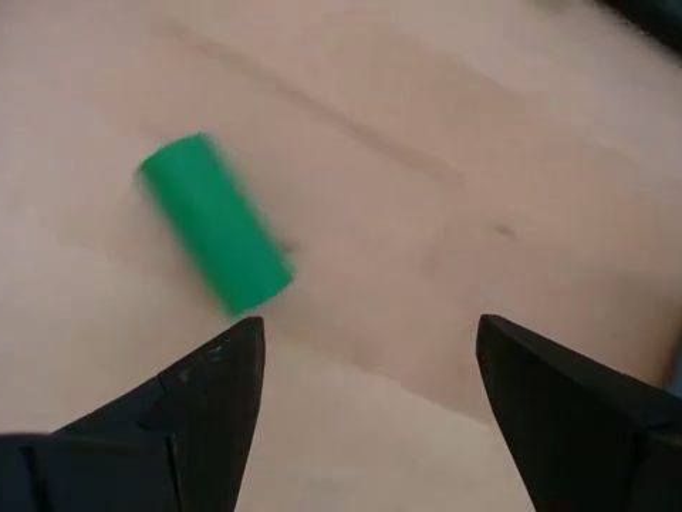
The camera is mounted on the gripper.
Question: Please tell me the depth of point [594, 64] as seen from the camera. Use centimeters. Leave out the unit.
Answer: 22.0

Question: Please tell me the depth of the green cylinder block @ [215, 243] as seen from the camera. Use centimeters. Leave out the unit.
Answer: 14.8

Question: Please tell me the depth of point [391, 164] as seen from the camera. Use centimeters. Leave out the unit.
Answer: 19.0

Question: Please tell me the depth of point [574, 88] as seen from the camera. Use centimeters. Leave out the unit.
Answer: 21.6

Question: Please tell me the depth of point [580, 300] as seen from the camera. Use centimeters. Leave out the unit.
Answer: 21.3

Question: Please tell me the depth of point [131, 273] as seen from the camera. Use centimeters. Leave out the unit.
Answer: 16.1

